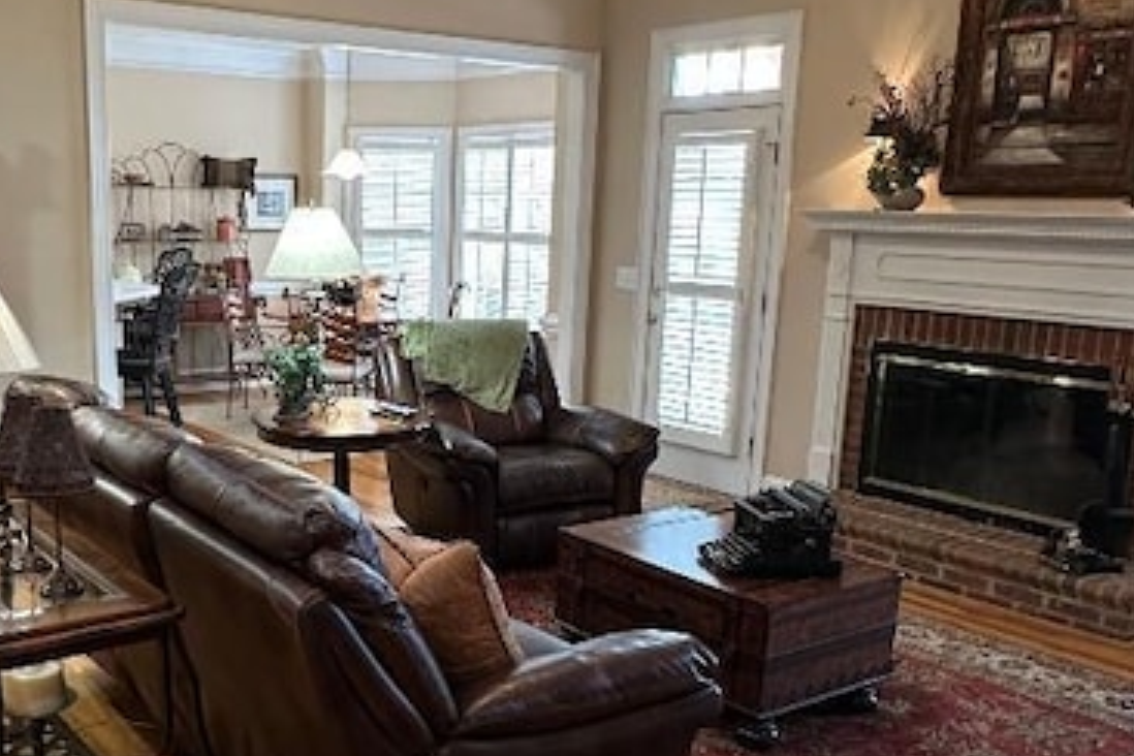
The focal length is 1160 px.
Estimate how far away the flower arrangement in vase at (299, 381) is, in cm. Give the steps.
Edge pixels: (295, 339), (295, 420)
Physical span ~ 36.1 cm
Span in the image = 420 - 339 = 81 px
Depth = focal length * physical span / span in the image = 1160 * 36.1 / 81 = 517.0 cm
